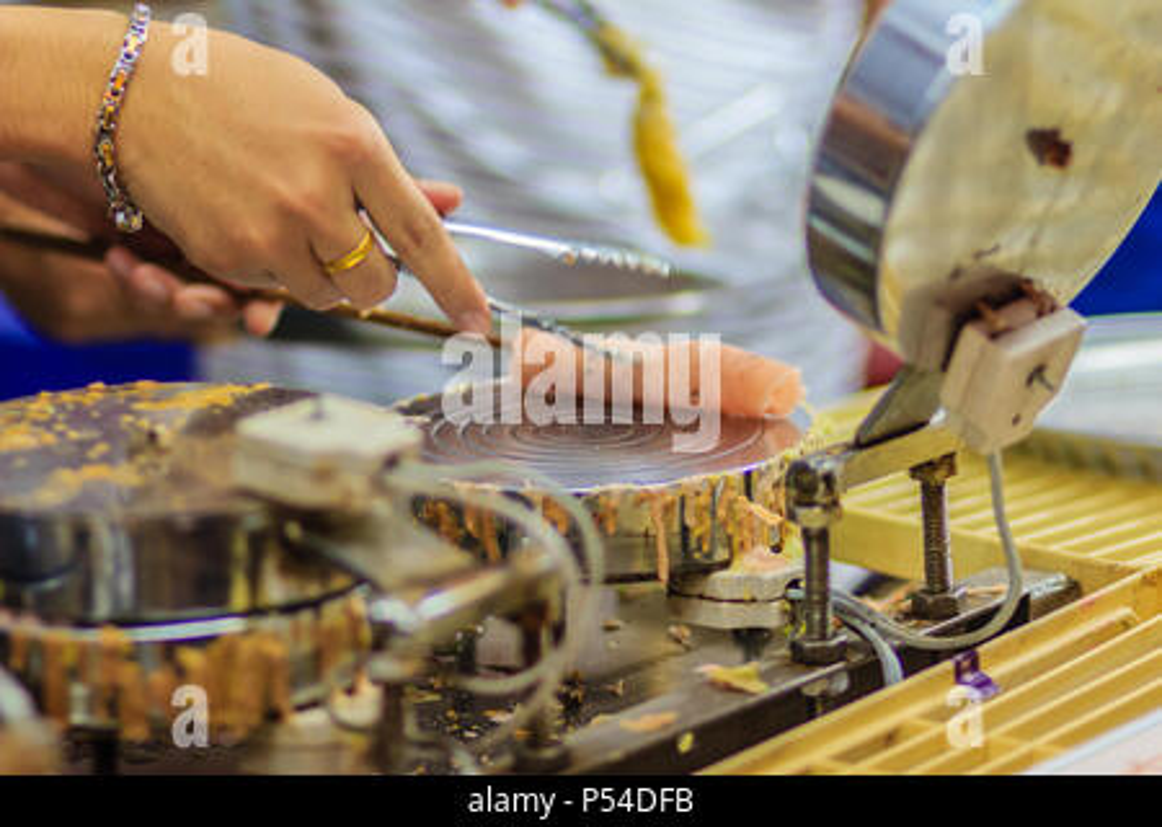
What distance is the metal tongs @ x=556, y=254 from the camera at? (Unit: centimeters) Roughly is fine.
93 centimeters
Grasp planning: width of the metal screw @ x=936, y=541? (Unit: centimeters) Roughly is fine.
1 centimeter
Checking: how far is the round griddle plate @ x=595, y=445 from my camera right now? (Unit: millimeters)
890 millimeters
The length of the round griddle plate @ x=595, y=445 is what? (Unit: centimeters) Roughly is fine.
17 centimeters
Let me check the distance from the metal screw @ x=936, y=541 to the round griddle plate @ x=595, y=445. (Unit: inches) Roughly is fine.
6 inches
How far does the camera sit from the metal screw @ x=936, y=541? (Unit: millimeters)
886 millimeters
